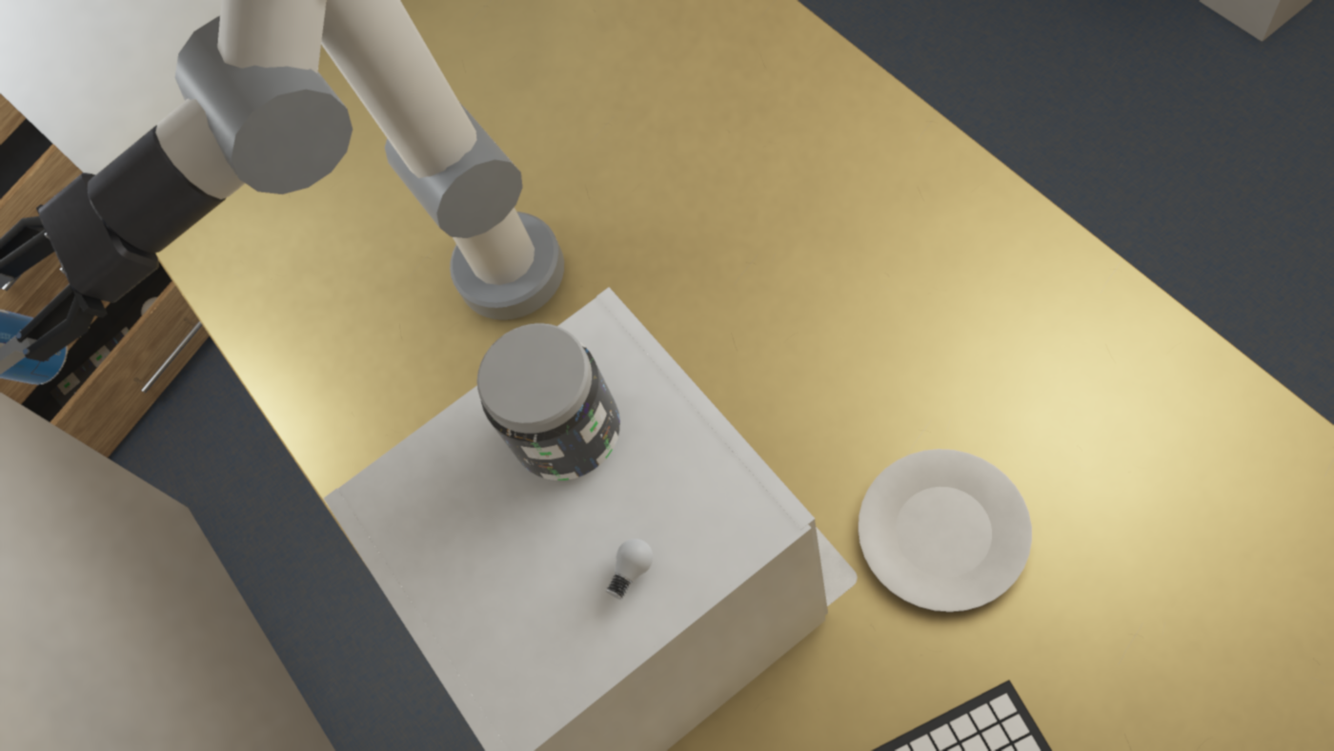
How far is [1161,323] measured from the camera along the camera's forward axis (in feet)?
3.65

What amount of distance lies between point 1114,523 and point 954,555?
0.15m

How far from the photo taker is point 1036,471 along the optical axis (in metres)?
1.07

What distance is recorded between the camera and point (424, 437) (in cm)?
88.2

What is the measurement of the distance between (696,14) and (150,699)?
1.01 meters

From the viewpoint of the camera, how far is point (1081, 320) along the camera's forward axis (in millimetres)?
1127

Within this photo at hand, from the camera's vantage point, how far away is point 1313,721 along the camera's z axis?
0.94 metres

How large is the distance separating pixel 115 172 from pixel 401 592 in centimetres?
36.9

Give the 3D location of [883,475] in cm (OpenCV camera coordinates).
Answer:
(20.3, 9.3, 107.6)

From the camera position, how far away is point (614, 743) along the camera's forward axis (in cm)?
88.5

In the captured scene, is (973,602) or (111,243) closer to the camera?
(111,243)

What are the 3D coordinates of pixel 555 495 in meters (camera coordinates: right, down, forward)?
(-0.081, 0.088, 0.844)

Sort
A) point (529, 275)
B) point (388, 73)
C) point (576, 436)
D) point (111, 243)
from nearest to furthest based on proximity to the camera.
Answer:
point (576, 436), point (111, 243), point (388, 73), point (529, 275)

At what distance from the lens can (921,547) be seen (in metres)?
1.05

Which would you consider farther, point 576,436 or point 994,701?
point 994,701

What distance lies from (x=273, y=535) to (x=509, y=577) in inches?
49.18

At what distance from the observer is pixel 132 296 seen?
85.21 inches
